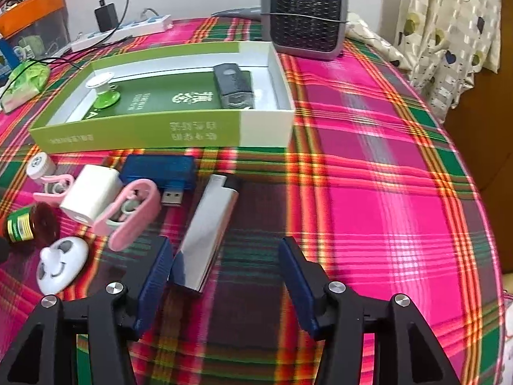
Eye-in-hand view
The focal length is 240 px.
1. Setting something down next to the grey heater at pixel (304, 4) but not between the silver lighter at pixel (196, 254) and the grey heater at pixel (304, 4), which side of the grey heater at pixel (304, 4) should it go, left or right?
Right
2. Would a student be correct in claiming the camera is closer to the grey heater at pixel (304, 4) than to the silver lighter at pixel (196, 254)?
No
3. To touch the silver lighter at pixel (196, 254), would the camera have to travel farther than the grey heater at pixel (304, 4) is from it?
No
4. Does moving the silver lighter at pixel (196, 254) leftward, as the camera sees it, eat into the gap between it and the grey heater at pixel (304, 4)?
No
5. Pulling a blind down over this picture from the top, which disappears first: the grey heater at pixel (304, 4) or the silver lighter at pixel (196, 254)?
The grey heater
